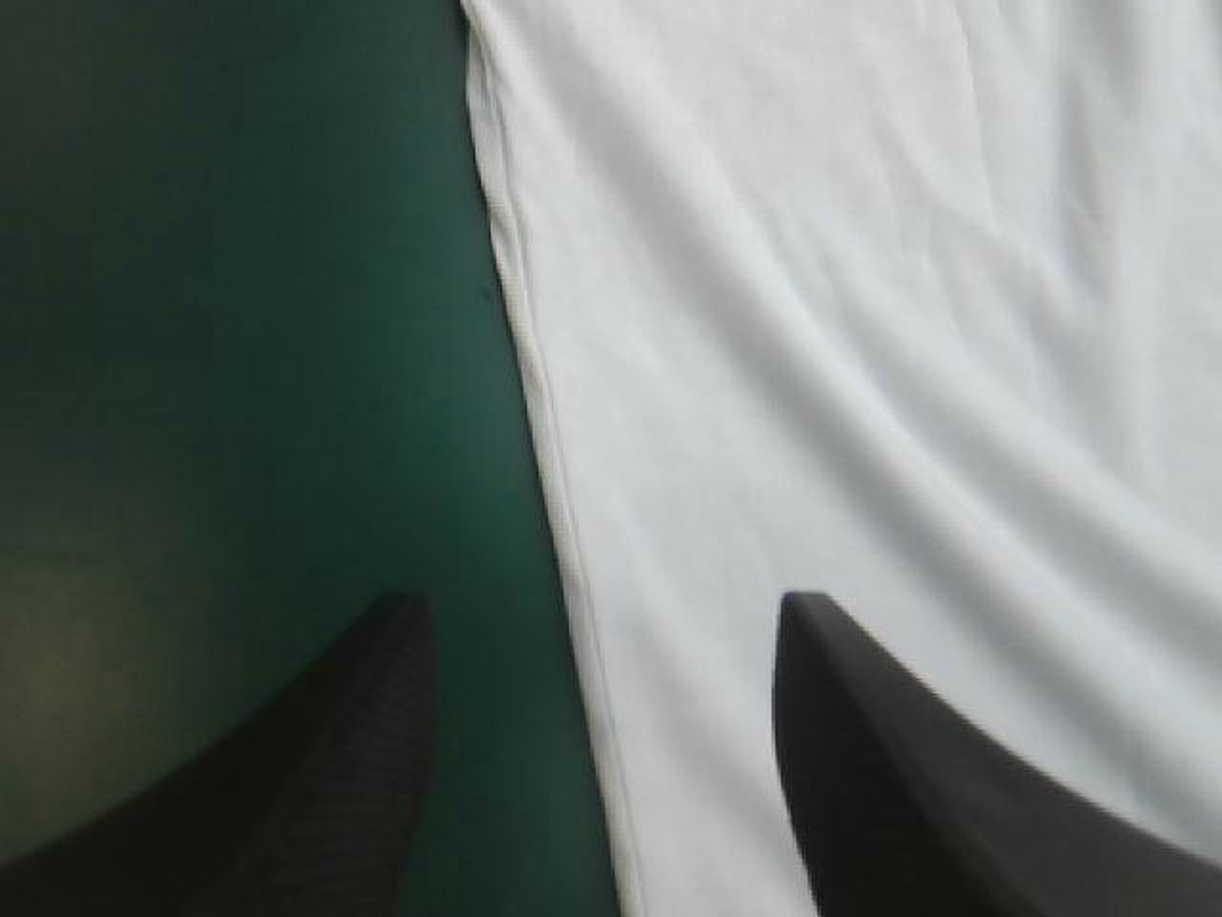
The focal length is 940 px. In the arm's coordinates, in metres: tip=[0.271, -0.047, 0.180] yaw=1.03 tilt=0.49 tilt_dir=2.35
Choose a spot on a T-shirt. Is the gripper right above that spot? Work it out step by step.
T-shirt: pixel (860, 287)
Where the gripper would land: (554, 595)
Error right in the picture ≈ 0.078 m
Error up in the picture ≈ 0.074 m
Picture right, in the arm's axes = (cos(yaw), sin(yaw)) = (cos(1.03), sin(1.03)) = (0.515, 0.857)
Picture up, in the arm's axes = (-sin(yaw), cos(yaw)) = (-0.857, 0.515)
Move = error right · picture right + error up · picture up = 0.078 · (0.515, 0.857) + 0.074 · (-0.857, 0.515) = (-0.023, 0.105) m
New position = tip + move = (0.271, -0.047) + (-0.023, 0.105) = (0.248, 0.058) m
Length of the move = √((-0.023)² + 0.105²) = 0.107 m
Lined up (within 0.02 m)? 0.107 ≥ 0.02, so no
